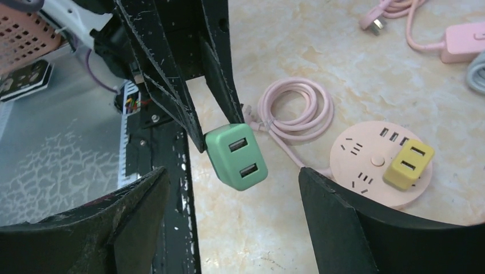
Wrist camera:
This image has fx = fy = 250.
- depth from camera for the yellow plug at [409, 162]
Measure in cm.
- 23.6 cm
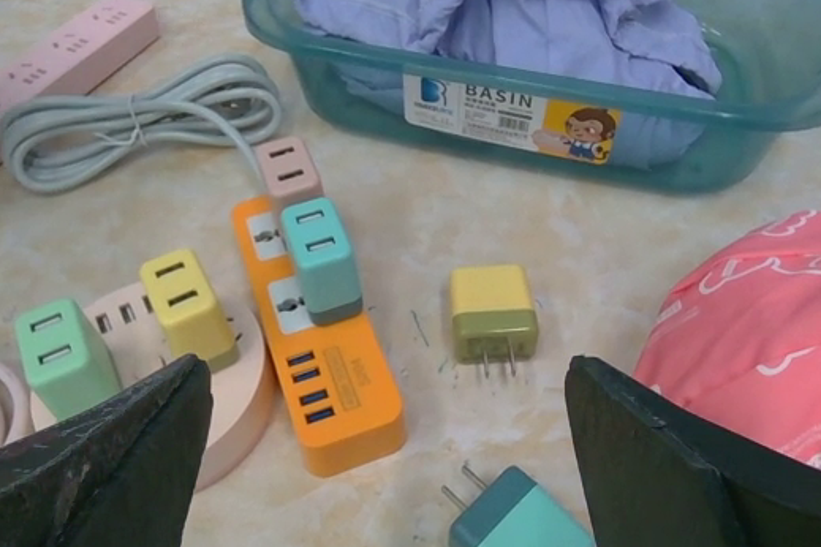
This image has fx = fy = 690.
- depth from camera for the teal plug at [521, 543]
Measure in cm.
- 26.5 cm
